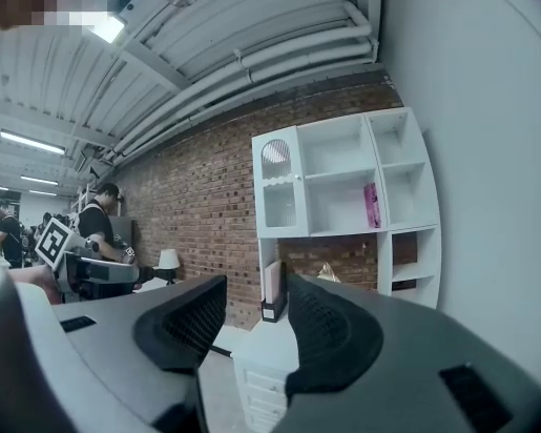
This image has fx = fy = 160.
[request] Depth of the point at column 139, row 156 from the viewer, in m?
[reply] 2.083 m
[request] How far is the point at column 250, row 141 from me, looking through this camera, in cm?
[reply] 134.6 cm
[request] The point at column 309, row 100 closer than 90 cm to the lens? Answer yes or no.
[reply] No
